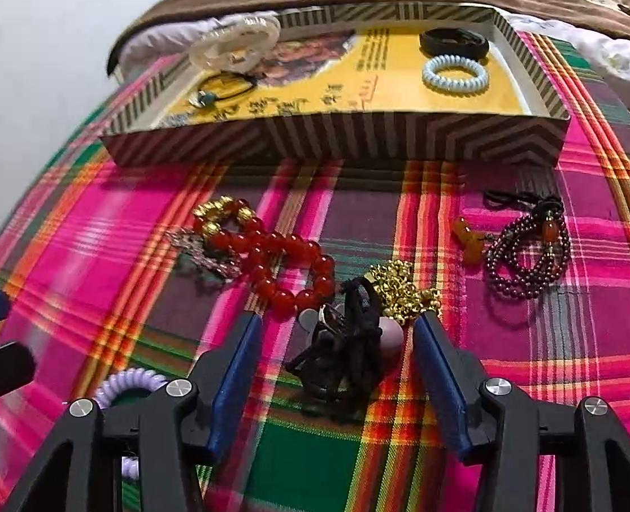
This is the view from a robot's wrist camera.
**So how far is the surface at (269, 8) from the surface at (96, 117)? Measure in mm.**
482

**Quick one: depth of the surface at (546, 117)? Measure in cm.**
14.0

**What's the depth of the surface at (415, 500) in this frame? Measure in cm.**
9.4

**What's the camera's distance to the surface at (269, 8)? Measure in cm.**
61.1

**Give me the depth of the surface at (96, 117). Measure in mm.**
346

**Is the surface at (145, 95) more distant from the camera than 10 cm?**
yes

